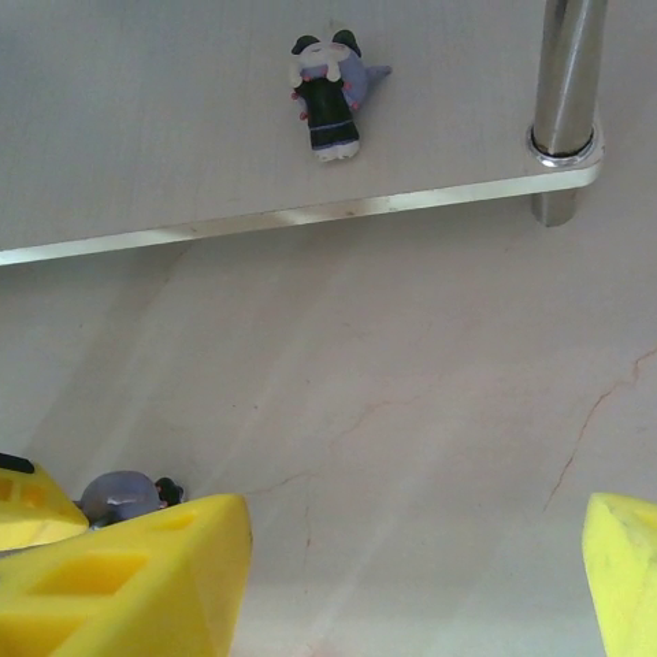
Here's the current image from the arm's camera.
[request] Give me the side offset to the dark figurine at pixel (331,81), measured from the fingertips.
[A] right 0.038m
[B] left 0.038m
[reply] B
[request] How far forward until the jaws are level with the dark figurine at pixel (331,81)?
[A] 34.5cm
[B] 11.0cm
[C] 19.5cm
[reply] C
